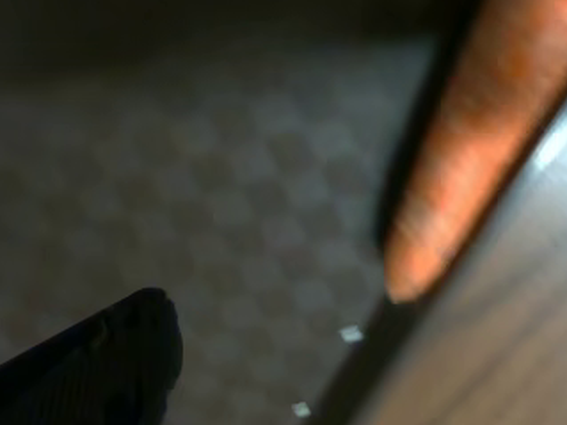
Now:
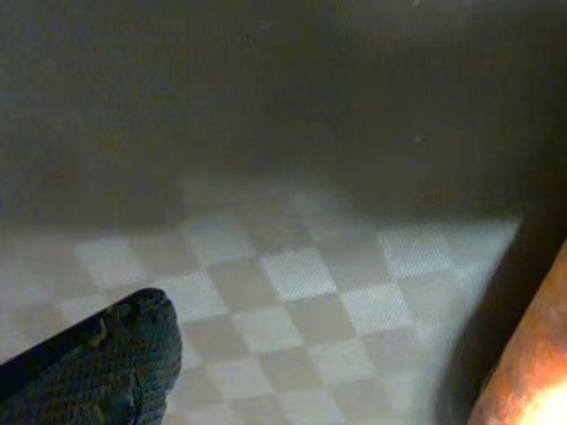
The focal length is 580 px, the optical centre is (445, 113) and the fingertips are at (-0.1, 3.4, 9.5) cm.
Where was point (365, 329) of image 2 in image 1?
[324, 161]
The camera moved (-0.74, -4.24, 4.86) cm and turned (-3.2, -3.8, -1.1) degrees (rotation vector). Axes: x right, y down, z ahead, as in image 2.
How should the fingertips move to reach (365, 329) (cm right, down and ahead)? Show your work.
Same point in image 1: (324, 161)
Lens distortion: small
Corrected for the turn = (324, 161) rotated by (3.2, 3.8, 1.1) degrees = (363, 126)
Shift in y = 126 - 329 = -203 px
Pixels from centre = 126 - 113 = 13 px
Depth = (focal length × move down - pixels from centre × move ahead) / shift = (580 × (-4.24) - 13 × 4.86) / (-203) = (-2459.2 - 63.18) / (-203) = -2522.38 / (-203) = 12.4 cm
Right of the camera = (x - centre x) × depth / focal length = (365 - 445) × 12.4 / 580 = -1.7 cm
Down from the camera = (y - centre y) × depth / focal length = (329 - 113) × 12.4 / 580 = 4.6 cm
From the fingertips = (right, down, depth) - fingertips = (-1.7, 4.6, 12.4) - (-0.1, 3.4, 9.5) = (-1.6, 1.2, 2.9) cm
Between the fingers? no
